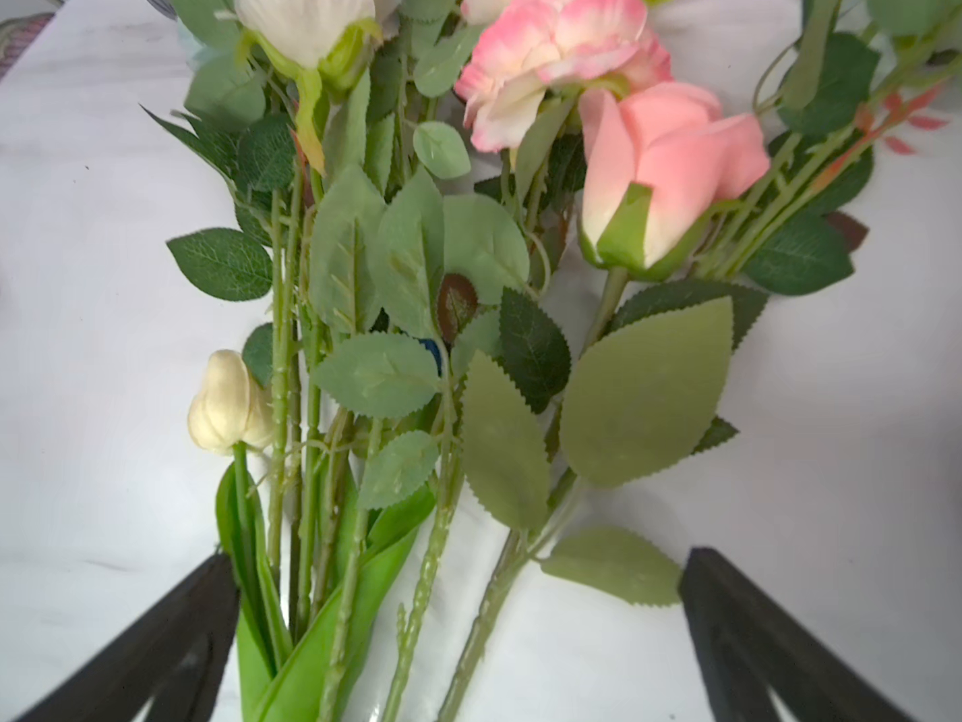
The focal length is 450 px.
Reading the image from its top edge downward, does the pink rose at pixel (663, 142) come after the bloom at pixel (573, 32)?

yes

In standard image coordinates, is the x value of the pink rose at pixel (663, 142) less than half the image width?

no

